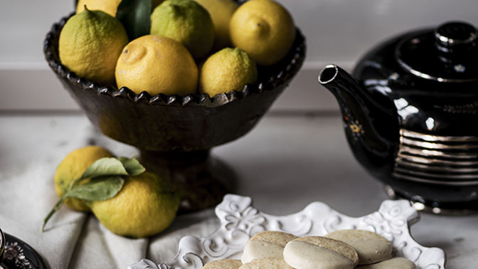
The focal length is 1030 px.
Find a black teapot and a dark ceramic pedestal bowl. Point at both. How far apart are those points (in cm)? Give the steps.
Black teapot: at (466, 104), depth ~ 89.0 cm
Dark ceramic pedestal bowl: at (178, 122), depth ~ 88.3 cm
Gap in the image plane ~ 24.8 cm
Depth gap = 89.0 - 88.3 = 0.7 cm
Total distance = sqrt(gap in the image plane**2 + depth gap**2) = sqrt(24.8**2 + 0.7**2) = 24.8 cm
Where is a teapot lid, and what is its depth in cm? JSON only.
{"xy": [456, 53], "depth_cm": 91.0}
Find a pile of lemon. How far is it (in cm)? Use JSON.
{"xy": [173, 39], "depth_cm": 87.8}
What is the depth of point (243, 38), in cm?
91.8
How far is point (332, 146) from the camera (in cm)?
111.5
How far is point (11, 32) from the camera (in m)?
1.20
